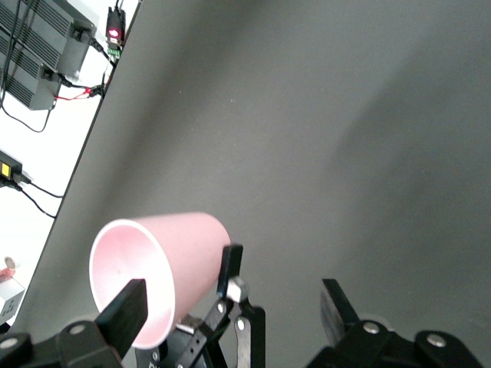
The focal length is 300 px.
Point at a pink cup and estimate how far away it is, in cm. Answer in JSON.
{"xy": [173, 251], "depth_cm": 17.3}
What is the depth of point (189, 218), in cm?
21.0
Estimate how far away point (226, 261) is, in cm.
20.0
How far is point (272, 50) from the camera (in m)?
0.507
